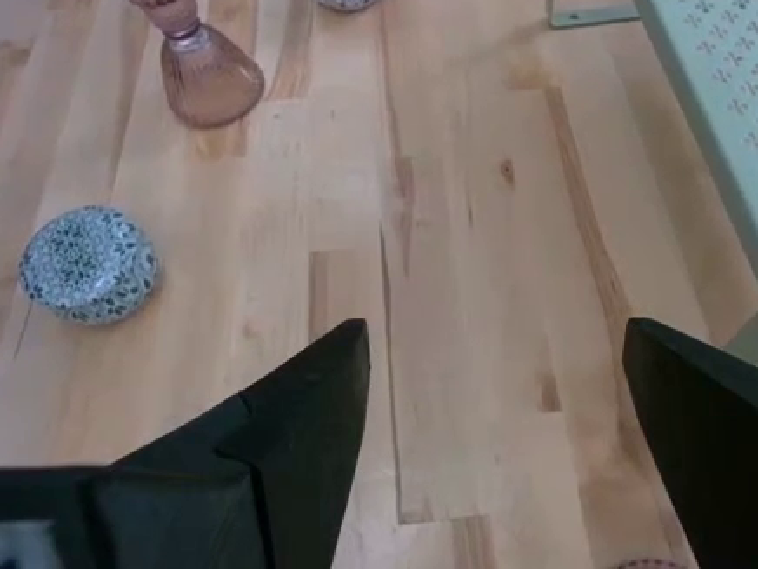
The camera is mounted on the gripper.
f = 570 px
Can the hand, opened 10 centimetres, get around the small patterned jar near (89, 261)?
Yes.

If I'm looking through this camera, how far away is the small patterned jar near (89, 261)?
It's 29.6 centimetres away.

